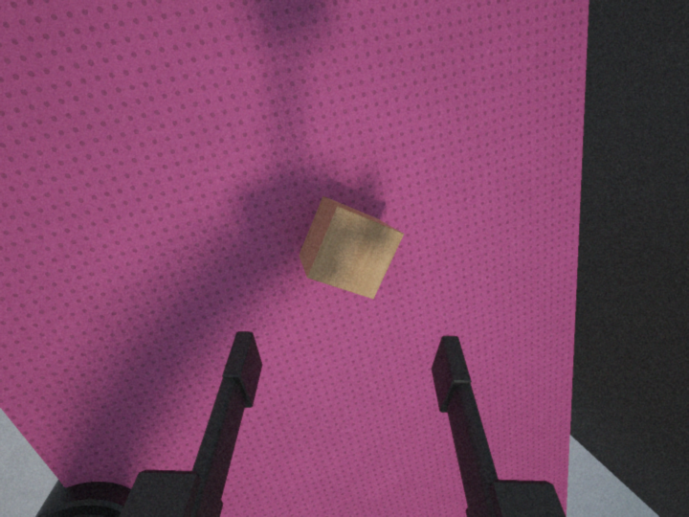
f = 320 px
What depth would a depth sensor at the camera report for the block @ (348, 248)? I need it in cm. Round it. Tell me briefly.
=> It's 23 cm away.
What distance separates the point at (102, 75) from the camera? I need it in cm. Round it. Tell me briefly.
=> About 21 cm from the camera.
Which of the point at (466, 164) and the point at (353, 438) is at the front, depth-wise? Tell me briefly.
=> the point at (466, 164)
